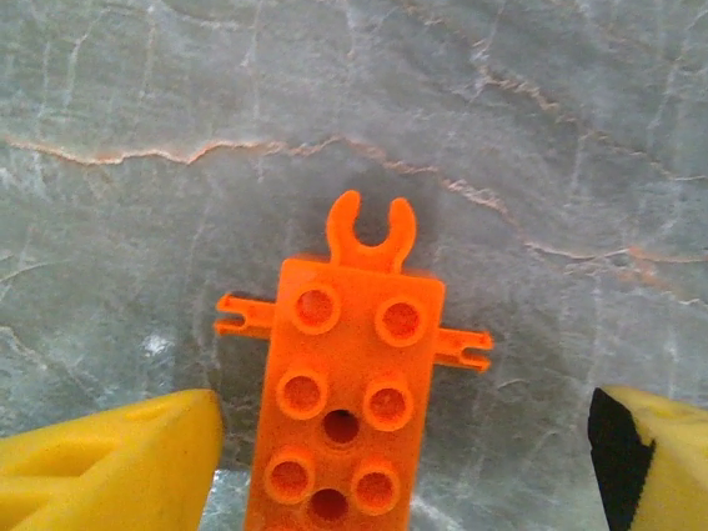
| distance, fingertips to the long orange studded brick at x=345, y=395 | 1cm |
